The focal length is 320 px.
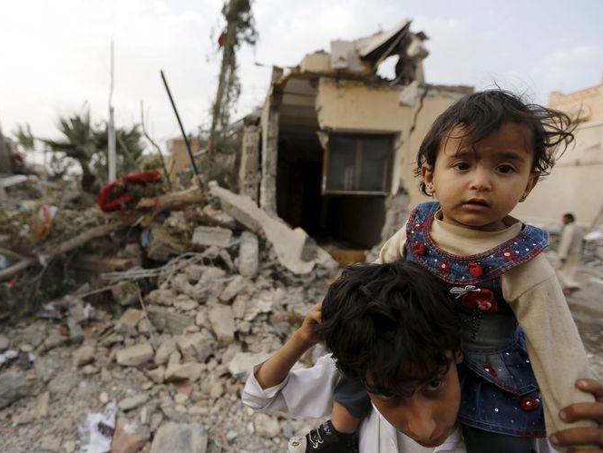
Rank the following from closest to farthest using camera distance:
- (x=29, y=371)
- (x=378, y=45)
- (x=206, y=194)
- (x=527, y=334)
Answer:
(x=527, y=334) < (x=29, y=371) < (x=378, y=45) < (x=206, y=194)

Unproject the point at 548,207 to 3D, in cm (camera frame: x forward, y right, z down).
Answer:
(1050, 796, -62)

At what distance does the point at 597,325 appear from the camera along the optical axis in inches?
171

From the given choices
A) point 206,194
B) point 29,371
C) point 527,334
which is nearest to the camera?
point 527,334

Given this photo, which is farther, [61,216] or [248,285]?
[61,216]

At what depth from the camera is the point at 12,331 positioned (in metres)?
3.79

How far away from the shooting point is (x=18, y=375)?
10.1 feet

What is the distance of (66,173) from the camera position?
8400mm

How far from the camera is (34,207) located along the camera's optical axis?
628 centimetres

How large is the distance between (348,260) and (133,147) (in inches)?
296

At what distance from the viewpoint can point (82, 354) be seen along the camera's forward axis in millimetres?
3378

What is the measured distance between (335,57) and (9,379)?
544cm

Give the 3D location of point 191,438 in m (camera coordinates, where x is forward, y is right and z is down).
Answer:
(2.38, -0.81, 1.56)

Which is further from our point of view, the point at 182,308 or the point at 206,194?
the point at 206,194

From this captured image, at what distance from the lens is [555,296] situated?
72cm

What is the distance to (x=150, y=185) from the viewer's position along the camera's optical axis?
510cm

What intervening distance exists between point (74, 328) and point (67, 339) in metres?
0.14

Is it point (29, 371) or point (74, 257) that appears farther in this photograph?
point (74, 257)

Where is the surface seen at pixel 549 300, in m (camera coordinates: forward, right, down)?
(0.72, 0.55, 0.16)

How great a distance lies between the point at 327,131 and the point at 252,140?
6.14 ft

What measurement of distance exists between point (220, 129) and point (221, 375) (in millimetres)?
7748

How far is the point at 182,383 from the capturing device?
3012 mm

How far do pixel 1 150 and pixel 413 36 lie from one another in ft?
39.0
